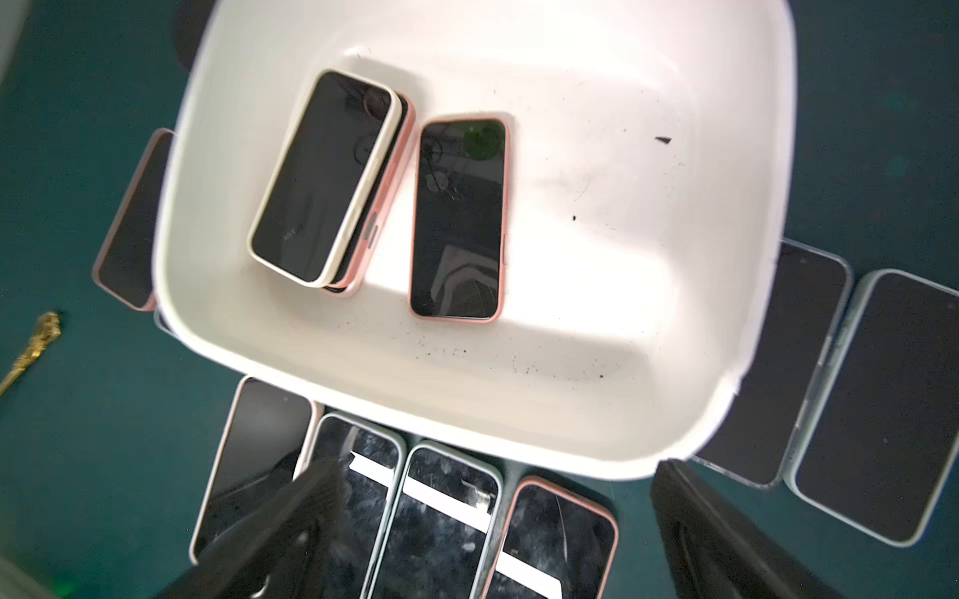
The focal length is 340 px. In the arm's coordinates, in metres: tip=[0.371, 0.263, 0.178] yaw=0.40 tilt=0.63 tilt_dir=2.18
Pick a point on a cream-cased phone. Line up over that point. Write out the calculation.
Cream-cased phone: pixel (322, 176)
Where the gripper would land: (520, 401)
Offset right in the image ≈ -0.146 m
Offset up in the image ≈ 0.153 m
Image right, in the arm's axes = (cos(yaw), sin(yaw)) = (cos(0.40), sin(0.40)) = (0.921, 0.389)
Image up, in the arm's axes = (-sin(yaw), cos(yaw)) = (-0.389, 0.921)
Move = offset right × image right + offset up × image up = -0.146 × (0.921, 0.389) + 0.153 × (-0.389, 0.921) = (-0.194, 0.084) m
Target = tip + move = (0.371, 0.263) + (-0.194, 0.084) = (0.177, 0.347) m
Distance to move = √((-0.194)² + 0.084²) = 0.211 m
Already lined up (within 0.02 m)? 0.211 ≥ 0.02, so no
